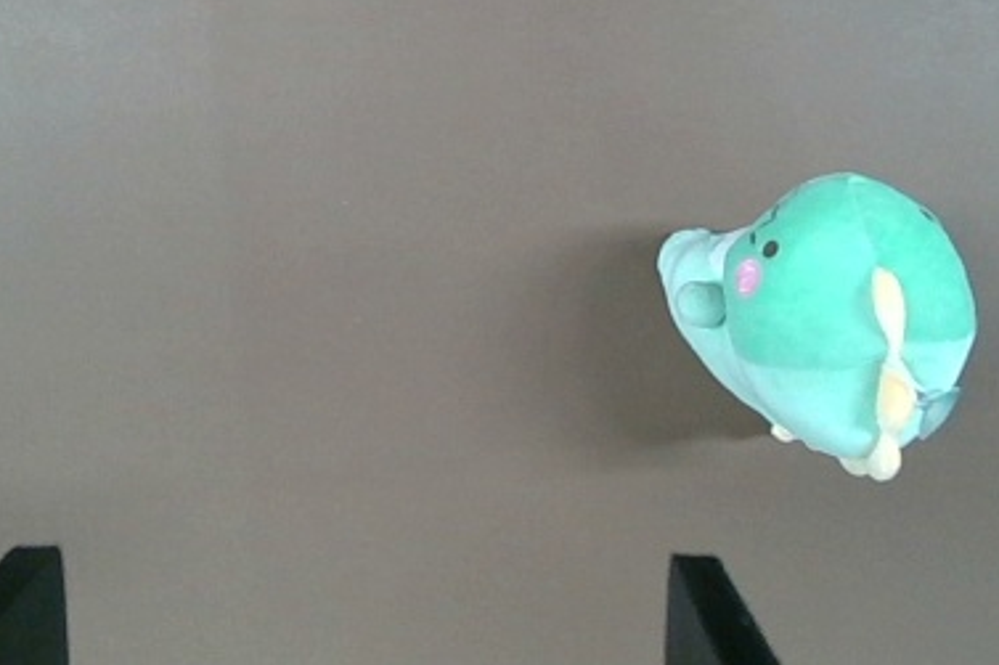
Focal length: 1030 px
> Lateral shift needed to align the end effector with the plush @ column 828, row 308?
right: 17.3 cm
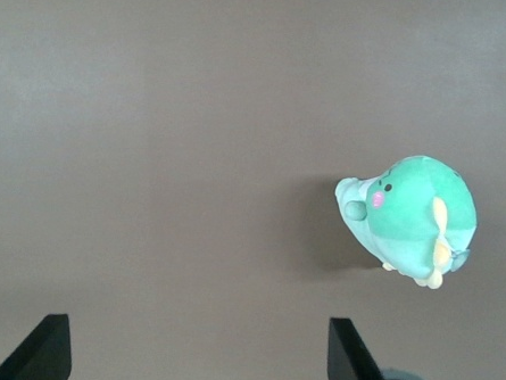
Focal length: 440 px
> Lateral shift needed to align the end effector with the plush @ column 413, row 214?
right: 18.7 cm
